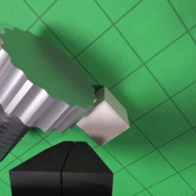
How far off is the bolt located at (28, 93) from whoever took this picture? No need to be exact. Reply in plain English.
7 cm or so.
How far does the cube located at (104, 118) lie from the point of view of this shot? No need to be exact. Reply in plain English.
10 cm or so.
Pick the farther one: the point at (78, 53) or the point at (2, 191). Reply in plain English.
It's the point at (2, 191).
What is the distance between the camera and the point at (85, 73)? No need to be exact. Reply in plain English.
Its depth is about 11 cm.
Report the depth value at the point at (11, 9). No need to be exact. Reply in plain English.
Roughly 10 cm.
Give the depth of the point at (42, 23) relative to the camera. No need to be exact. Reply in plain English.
Roughly 10 cm.
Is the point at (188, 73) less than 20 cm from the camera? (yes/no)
Yes.
